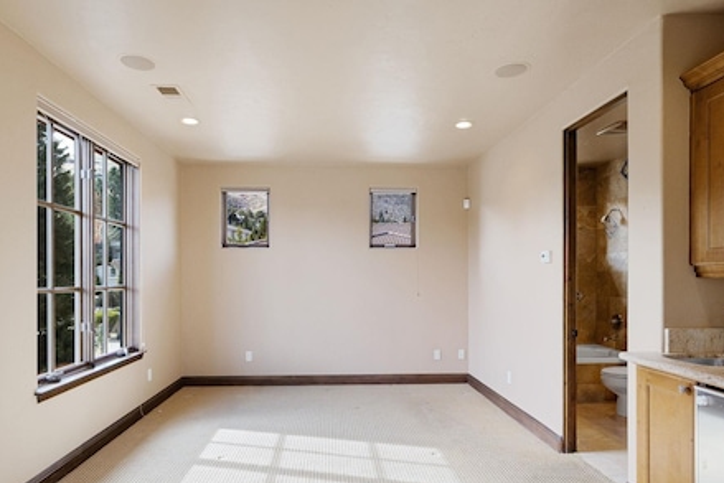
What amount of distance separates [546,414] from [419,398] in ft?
5.21

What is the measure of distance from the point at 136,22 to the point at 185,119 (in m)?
1.52

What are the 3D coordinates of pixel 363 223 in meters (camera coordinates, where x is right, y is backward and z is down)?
(0.01, -5.69, -0.20)

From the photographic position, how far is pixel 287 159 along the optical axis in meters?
5.40

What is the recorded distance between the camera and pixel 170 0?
92.6 inches

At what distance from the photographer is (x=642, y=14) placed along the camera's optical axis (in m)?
2.54

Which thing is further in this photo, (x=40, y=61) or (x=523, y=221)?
(x=523, y=221)

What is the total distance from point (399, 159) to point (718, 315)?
141 inches

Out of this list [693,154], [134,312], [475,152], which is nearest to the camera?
[693,154]

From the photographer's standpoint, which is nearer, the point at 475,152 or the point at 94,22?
the point at 94,22

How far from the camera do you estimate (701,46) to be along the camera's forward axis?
258 cm

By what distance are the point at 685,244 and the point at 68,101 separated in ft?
12.5

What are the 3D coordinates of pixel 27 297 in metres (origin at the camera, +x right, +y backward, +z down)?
(-1.95, -2.64, 0.33)

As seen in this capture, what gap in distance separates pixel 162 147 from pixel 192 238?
112cm

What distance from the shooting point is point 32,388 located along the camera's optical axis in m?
2.61

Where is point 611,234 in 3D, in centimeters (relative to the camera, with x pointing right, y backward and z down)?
(294, -560, -5)

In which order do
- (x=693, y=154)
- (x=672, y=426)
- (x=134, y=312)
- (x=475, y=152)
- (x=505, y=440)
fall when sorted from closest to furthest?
(x=672, y=426) < (x=693, y=154) < (x=505, y=440) < (x=134, y=312) < (x=475, y=152)

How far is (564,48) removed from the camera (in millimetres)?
2889

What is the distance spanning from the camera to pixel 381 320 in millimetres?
5612

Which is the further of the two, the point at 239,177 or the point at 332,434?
the point at 239,177

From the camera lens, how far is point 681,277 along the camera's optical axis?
2446 millimetres

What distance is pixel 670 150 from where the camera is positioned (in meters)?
2.51

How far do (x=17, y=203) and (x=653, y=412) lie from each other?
11.6 ft
